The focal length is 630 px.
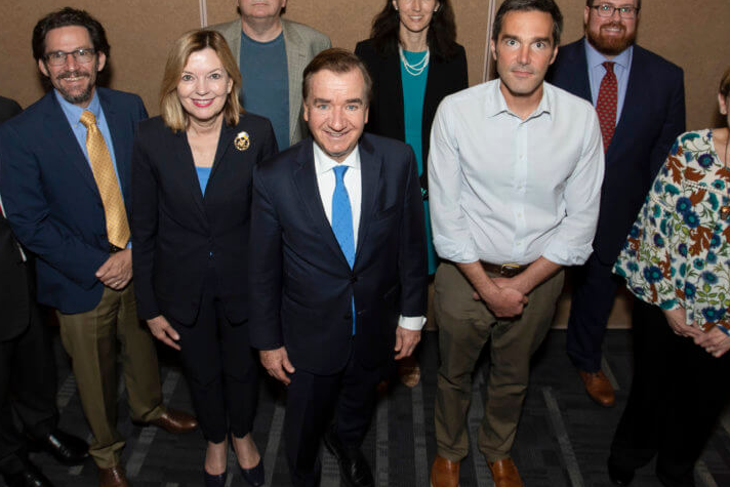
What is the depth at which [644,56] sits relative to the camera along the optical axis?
280 cm

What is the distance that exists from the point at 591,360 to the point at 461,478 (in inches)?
39.3

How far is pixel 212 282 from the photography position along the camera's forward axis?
2.31 m

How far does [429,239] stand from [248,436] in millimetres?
1241

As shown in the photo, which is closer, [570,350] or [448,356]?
[448,356]

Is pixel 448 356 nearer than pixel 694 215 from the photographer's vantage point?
No

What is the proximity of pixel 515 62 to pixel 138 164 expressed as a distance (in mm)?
1338

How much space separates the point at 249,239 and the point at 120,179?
0.64 m

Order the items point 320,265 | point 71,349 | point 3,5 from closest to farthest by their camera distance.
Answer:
point 320,265
point 71,349
point 3,5

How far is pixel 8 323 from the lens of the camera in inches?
96.4

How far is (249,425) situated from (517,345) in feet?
3.82

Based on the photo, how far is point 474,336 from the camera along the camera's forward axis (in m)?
2.55

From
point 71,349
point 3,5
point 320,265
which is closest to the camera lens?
point 320,265

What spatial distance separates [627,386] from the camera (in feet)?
11.2

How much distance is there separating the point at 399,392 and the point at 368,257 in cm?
142

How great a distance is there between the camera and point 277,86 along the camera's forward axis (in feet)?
9.30

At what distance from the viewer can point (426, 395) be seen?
3307 millimetres

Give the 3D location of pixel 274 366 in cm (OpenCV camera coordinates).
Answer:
(-32, 43, 225)

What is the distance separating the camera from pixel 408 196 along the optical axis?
2.15 meters

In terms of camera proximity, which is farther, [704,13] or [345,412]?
[704,13]

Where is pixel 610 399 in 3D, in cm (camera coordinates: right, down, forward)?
(123, 78, 327)

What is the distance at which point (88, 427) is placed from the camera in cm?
309

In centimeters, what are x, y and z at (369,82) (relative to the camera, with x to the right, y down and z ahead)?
(1, -52, 200)
